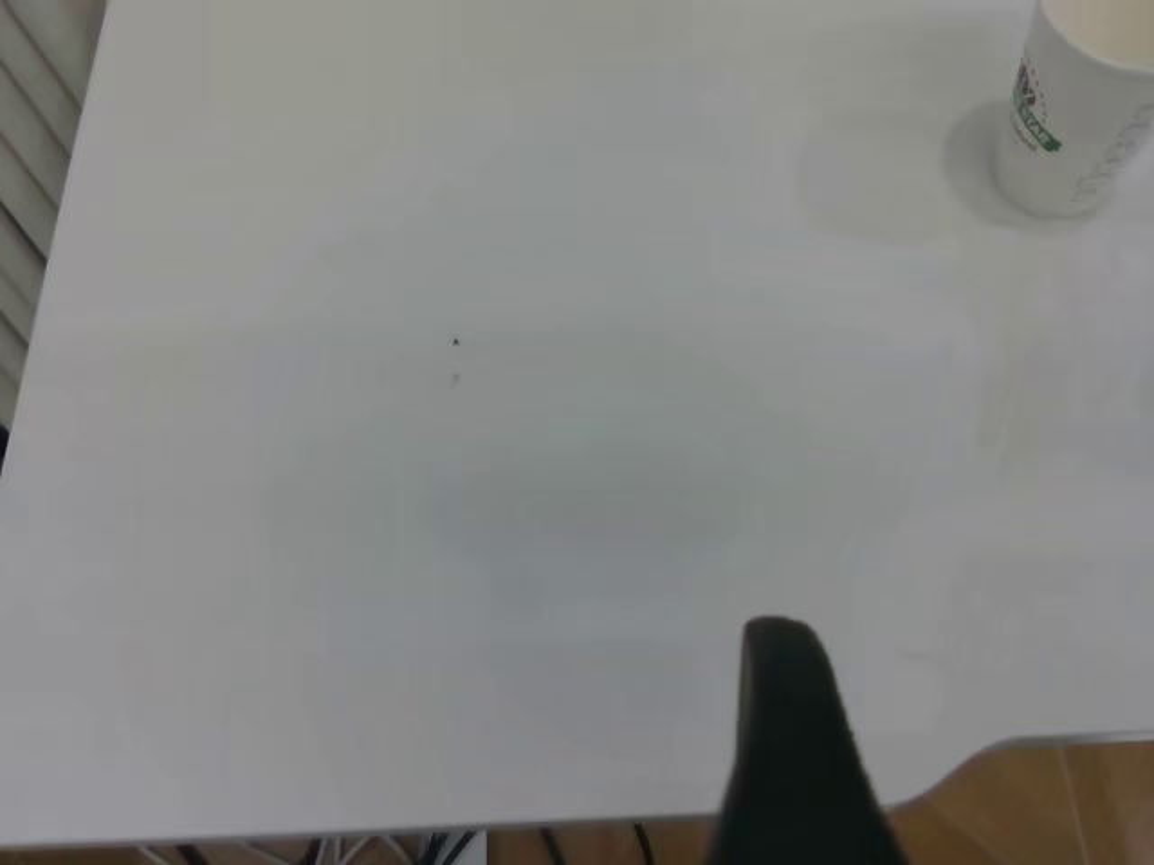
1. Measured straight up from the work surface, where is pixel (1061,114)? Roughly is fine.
It's 79 mm up.
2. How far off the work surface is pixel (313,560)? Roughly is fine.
It's 0 mm up.
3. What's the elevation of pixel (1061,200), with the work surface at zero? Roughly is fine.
Its height is 18 mm.
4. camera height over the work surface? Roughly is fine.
The camera is at 472 mm.
